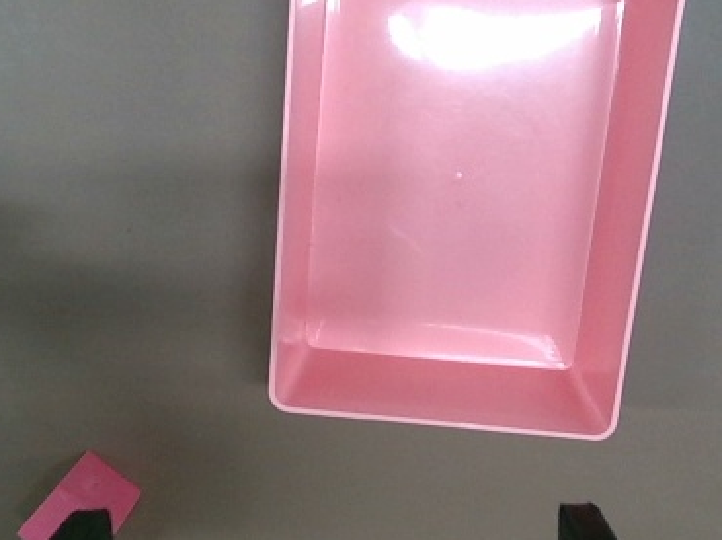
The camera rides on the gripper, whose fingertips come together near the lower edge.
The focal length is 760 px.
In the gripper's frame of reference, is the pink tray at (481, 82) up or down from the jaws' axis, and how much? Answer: Shift 0.131 metres up.
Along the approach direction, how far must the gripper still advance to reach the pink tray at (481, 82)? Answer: Estimated 0.422 metres.
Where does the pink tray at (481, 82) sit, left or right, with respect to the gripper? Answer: Right, judging by the image.
